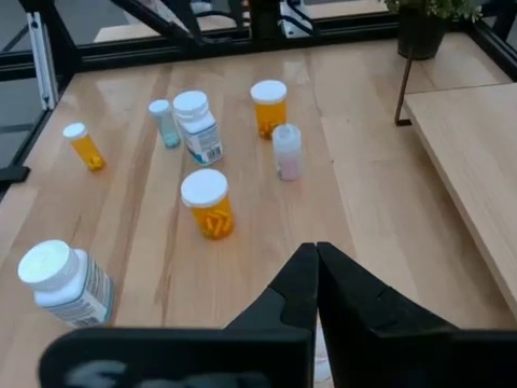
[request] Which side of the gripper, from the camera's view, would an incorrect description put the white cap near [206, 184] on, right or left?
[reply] Right
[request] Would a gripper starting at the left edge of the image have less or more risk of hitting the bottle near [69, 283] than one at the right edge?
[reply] More
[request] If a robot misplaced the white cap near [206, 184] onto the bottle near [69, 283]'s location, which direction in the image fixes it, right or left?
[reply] Right
